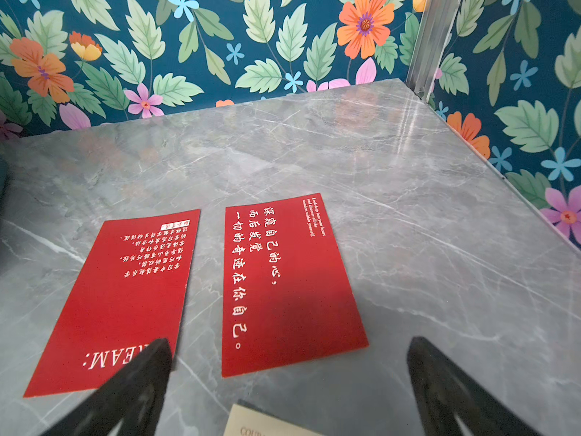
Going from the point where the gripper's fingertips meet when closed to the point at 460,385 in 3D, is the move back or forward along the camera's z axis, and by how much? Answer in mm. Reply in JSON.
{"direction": "back", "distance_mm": 23}

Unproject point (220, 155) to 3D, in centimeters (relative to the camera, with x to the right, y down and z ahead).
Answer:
(-9.3, -7.8, 31.8)

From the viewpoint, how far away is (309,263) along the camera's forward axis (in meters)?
0.211

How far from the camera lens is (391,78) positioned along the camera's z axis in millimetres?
431

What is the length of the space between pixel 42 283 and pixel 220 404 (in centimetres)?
19.8

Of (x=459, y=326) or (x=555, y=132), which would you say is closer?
(x=459, y=326)

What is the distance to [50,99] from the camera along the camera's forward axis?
0.364 meters

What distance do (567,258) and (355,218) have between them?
166mm

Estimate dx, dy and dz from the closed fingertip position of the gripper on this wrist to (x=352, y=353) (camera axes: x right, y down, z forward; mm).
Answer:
(45, 35, 71)

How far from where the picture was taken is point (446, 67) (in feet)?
1.273

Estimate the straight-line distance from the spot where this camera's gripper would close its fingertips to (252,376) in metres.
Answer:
0.084

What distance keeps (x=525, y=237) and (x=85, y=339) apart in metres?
0.369

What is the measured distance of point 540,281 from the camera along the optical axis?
0.647 feet

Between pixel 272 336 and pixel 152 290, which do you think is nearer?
pixel 272 336

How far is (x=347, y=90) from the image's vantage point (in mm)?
419

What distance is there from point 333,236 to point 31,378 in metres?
0.248

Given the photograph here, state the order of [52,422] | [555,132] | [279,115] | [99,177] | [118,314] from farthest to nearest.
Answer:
1. [279,115]
2. [99,177]
3. [555,132]
4. [118,314]
5. [52,422]

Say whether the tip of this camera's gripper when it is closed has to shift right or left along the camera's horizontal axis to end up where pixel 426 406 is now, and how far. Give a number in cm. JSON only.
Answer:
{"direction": "right", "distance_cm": 5.0}

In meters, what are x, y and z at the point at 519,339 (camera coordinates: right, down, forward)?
(0.153, 0.076, 0.172)

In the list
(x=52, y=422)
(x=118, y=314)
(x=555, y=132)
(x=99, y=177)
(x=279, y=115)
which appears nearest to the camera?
(x=52, y=422)

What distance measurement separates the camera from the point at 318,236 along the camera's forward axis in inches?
8.97

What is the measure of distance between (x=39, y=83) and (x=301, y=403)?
52.8cm

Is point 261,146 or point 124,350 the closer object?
point 124,350

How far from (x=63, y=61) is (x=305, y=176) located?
0.392 m

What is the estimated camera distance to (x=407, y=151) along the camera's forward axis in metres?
0.305

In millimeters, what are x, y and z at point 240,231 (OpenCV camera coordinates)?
(-49, 12, 235)

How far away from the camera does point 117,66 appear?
0.350 meters
